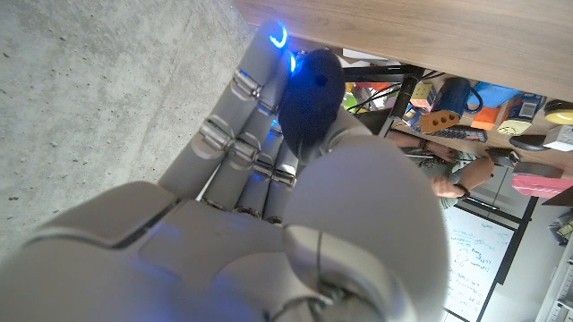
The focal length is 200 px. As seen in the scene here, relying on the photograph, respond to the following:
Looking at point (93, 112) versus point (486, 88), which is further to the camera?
point (486, 88)

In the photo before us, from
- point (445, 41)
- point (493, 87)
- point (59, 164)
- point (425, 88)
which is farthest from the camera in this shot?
point (425, 88)

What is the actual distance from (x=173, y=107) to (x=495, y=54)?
69.7 cm

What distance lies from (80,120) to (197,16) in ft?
1.07

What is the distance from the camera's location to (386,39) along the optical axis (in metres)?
0.46

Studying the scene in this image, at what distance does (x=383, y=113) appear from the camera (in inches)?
26.99

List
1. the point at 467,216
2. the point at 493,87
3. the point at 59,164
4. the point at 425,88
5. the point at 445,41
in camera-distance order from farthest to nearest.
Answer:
1. the point at 467,216
2. the point at 425,88
3. the point at 493,87
4. the point at 445,41
5. the point at 59,164

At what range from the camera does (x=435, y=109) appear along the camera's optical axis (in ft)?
2.02

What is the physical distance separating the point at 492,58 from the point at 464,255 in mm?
1838

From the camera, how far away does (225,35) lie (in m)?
0.57

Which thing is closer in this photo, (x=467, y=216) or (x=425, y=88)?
(x=425, y=88)

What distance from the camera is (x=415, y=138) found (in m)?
1.23

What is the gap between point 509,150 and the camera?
2.815 feet

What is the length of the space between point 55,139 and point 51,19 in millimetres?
165

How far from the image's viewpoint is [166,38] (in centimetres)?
43.0

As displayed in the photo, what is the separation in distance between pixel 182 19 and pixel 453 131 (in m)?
1.06

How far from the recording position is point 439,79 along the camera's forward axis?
627 mm

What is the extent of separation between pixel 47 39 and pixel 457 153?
161.9cm

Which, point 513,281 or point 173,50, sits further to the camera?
point 513,281

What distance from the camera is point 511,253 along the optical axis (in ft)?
5.01

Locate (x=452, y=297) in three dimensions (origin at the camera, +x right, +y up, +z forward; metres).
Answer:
(1.382, -0.991, 1.614)

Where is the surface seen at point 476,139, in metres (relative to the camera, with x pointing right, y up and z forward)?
(0.826, 0.105, 0.844)

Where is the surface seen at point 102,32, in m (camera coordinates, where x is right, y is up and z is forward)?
(-0.306, 0.209, 0.337)
